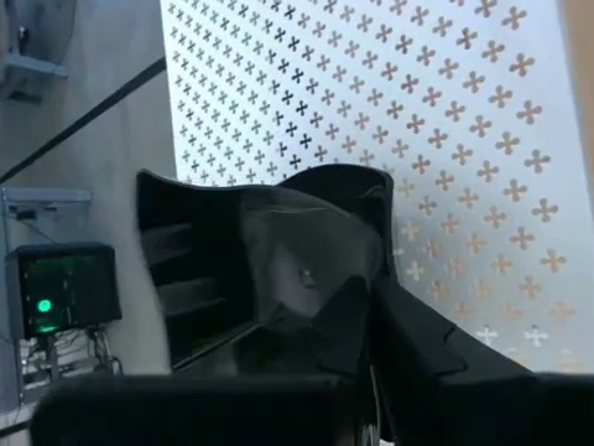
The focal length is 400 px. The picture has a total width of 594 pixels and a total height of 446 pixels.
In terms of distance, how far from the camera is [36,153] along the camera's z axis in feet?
11.063

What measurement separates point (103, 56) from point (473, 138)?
113.57 inches

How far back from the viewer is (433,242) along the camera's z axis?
14.6 cm

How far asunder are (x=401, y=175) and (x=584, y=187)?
6.2 centimetres

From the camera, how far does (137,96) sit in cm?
227.5

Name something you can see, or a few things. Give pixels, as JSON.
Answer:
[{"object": "twelfth plate", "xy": [269, 279]}]

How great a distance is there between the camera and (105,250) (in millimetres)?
2510

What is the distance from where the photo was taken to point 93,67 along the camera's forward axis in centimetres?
264.5

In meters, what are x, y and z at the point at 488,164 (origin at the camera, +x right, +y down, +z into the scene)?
(0.065, -0.020, 0.131)

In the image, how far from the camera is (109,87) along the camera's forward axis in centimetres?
249.9

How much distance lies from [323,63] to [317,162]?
0.044 meters

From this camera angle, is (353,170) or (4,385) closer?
(353,170)

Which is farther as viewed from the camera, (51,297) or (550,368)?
(51,297)

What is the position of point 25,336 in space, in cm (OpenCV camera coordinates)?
(-140.9, 59.1, 219.8)

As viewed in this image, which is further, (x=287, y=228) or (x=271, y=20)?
(x=271, y=20)

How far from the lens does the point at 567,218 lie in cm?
11.5

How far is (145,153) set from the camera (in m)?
2.245

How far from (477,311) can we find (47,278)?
101.81 inches
